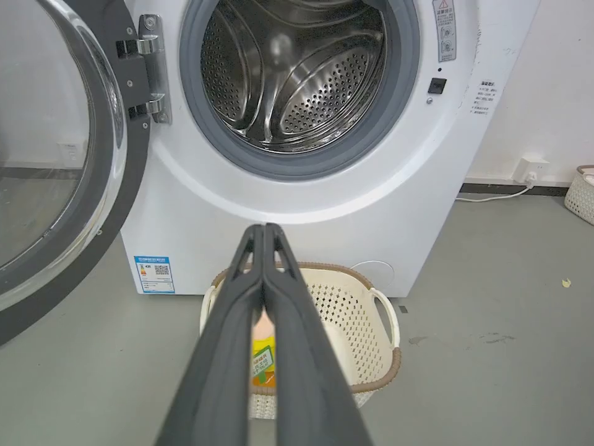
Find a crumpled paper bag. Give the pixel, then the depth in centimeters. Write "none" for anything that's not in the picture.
none
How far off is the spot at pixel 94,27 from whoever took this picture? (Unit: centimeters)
28.2
